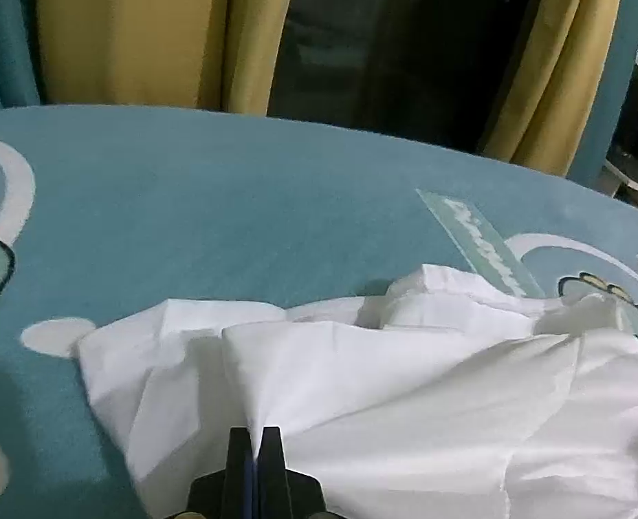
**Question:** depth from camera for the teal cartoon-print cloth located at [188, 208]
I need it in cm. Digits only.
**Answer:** 24.5

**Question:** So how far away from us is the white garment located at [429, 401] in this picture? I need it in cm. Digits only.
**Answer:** 14.6

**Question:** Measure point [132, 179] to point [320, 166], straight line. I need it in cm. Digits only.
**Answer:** 14.9

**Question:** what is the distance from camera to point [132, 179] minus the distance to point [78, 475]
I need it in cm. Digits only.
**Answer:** 14.8

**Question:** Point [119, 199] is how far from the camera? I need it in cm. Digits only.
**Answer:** 23.6

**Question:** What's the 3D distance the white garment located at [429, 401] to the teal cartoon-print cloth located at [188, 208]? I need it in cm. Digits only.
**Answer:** 17.5

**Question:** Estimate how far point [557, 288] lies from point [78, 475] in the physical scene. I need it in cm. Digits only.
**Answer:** 33.4

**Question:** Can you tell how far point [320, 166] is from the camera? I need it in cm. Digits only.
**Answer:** 34.0

